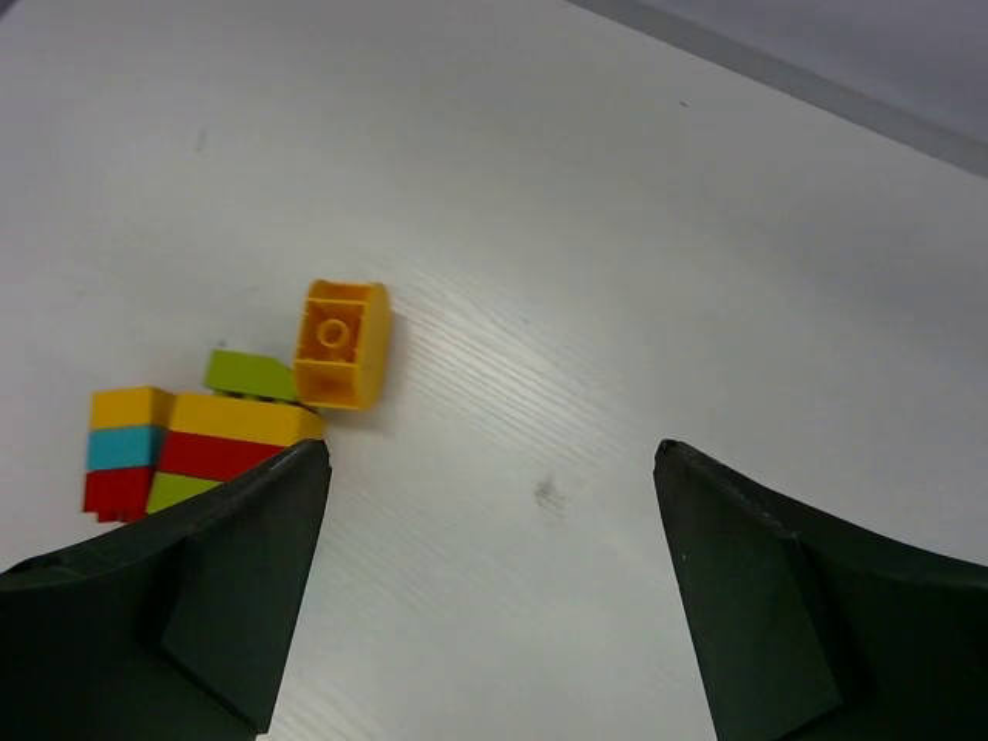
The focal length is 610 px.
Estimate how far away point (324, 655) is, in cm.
27.8
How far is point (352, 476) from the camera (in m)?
0.300
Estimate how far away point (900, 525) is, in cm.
26.8
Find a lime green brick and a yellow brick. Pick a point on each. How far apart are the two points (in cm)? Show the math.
Lime green brick: at (241, 374), depth ≈ 28.4 cm
Yellow brick: at (227, 417), depth ≈ 27.8 cm
Offset in the image plane ≈ 2.0 cm
Depth offset = 28.4 − 27.8 = 0.6 cm
Straight-line distance = √(offset in the image plane² + depth offset²) = √(2.0² + 0.6²) = 2.1 cm
